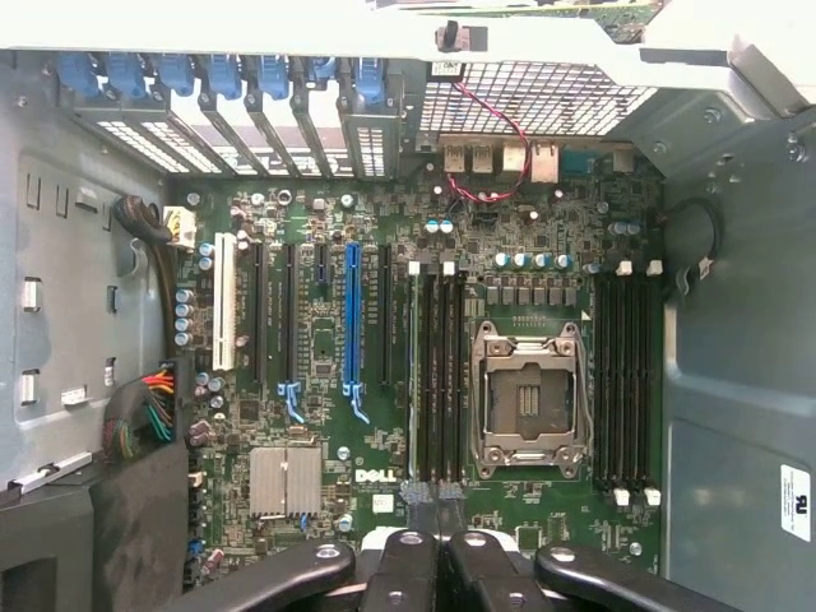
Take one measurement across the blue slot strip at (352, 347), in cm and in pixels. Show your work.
True size ≈ 11.0 cm
Opposite edges: (348, 244), (356, 416)
Size in pixels = sqrt((356 - 348)^2 + (416 - 244)^2) = 172 px
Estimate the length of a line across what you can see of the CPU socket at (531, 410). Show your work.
True size ≈ 8.4 cm
Opposite edges: (531, 337), (531, 464)
Size in pixels = 464 - 337 = 127 px
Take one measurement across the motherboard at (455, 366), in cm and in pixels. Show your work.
True size ≈ 30.6 cm
Opposite edges: (198, 375), (658, 359)
Size in pixels = sqrt((658 - 198)^2 + (375 - 359)^2) = 460 px
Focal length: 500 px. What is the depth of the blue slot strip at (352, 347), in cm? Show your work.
Depth = focal length * true size / size in pixels = 500 * 11.0 / 172 = 32.0 cm
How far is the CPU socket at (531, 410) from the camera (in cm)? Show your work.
Depth = focal length * true size / size in pixels = 500 * 8.4 / 127 = 33.1 cm
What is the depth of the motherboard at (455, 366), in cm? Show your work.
Depth = focal length * true size / size in pixels = 500 * 30.6 / 460 = 33.3 cm
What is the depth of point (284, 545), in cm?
32.9
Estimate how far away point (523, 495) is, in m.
0.34
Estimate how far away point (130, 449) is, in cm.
25.9
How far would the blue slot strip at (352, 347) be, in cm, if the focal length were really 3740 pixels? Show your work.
Depth = focal length * true size / size in pixels = 3740 * 11.0 / 172 = 239.2 cm
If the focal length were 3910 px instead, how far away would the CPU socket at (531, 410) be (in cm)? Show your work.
Depth = focal length * true size / size in pixels = 3910 * 8.4 / 127 = 258.6 cm
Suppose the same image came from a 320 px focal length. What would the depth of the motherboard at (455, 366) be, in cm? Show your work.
Depth = focal length * true size / size in pixels = 320 * 30.6 / 460 = 21.3 cm
